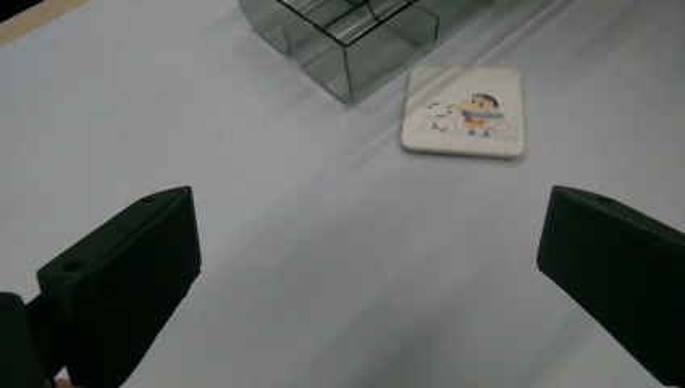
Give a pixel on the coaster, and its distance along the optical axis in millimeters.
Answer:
(464, 112), 178 millimeters

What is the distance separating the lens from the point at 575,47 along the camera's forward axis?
7.69 inches

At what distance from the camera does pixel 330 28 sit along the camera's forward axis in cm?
23.0

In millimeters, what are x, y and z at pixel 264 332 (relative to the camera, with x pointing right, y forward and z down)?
(-33, 145, 57)

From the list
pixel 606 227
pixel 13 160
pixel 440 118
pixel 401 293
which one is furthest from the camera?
pixel 13 160

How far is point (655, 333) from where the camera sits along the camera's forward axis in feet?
0.22

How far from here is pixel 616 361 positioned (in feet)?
0.40

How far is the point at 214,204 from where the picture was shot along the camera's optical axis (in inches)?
7.08

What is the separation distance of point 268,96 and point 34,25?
11.83 inches

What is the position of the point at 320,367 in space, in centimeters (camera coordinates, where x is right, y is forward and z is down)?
(-0.9, 13.6, 6.7)

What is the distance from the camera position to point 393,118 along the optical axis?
0.19 m

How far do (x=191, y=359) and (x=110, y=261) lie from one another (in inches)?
4.06

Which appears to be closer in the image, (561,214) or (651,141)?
(561,214)

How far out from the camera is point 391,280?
148mm

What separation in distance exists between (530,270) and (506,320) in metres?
0.02

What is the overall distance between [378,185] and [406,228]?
26 mm

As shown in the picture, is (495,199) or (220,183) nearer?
(495,199)

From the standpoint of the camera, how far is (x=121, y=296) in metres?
0.06
